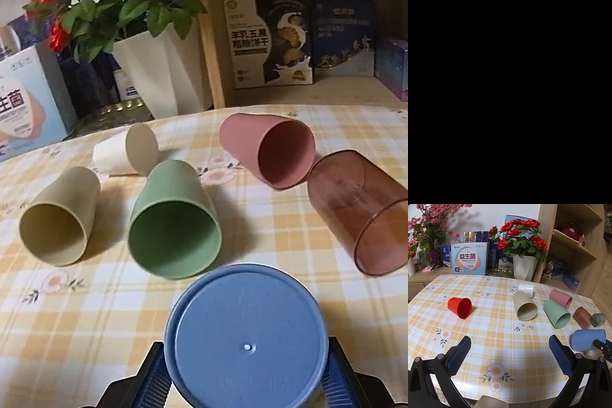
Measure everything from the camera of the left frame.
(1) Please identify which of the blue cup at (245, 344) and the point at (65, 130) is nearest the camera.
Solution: The blue cup at (245, 344), it seems.
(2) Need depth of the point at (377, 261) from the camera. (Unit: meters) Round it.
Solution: Roughly 0.23 m.
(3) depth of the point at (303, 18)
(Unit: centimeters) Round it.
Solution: About 61 cm from the camera.
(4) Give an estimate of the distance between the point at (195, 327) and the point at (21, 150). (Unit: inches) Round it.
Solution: That's roughly 31 in.
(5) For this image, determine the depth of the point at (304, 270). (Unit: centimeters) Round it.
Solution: Its depth is about 25 cm.
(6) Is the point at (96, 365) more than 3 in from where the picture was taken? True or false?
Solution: true
